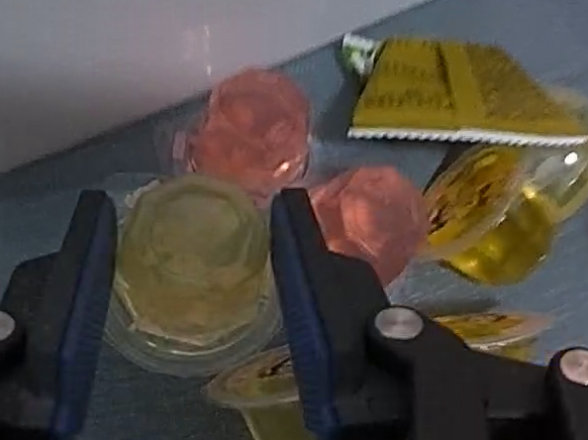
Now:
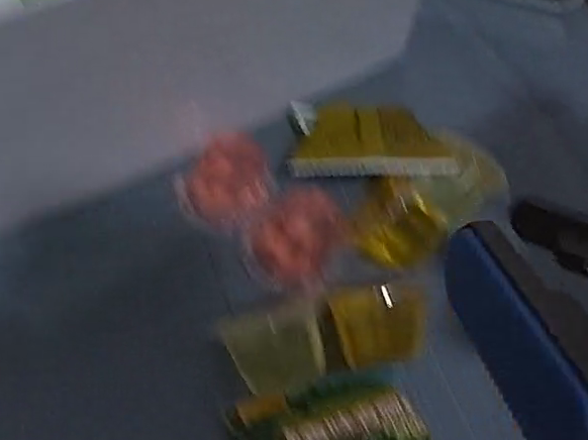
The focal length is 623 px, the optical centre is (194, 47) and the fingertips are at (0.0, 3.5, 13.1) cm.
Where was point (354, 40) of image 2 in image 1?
out of view
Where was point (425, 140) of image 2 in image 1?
[532, 93]
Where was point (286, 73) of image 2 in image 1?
out of view
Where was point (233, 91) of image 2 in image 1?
[263, 4]
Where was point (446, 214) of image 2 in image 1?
[557, 204]
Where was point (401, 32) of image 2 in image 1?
out of view
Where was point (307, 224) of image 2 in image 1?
[365, 210]
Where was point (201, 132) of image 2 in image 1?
[209, 61]
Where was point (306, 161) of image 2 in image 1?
[368, 115]
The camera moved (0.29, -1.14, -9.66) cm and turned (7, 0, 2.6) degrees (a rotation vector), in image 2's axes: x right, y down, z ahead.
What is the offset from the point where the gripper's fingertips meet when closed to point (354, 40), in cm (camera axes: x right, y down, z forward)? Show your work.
In image 1: out of view, so can't triangulate
Depth: about 31.4 cm
Right of the camera = (x - centre x) * depth / focal length = (354 - 194) * 31.4 / 623 = 8.1 cm
Down from the camera = (y - centre y) * depth / focal length = (40 - 47) * 31.4 / 623 = -0.4 cm
From the fingertips = (right, down, depth) - fingertips = (8.1, -0.4, 31.4) - (0.0, 3.5, 13.1) = (8.1, -3.9, 18.3) cm
Would closing now pinch that exact spot? no
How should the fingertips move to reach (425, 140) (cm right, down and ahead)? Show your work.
In image 1: (532, 93)
Lens distortion: too large to triangulate
Depth: about 26.3 cm
Right of the camera: about 10.3 cm
Down from the camera: about 4.2 cm
From the fingertips = (right, down, depth) - fingertips = (10.3, 4.2, 26.3) - (0.0, 3.5, 13.1) = (10.3, 0.7, 13.2) cm
Would closing now pinch that exact spot? no
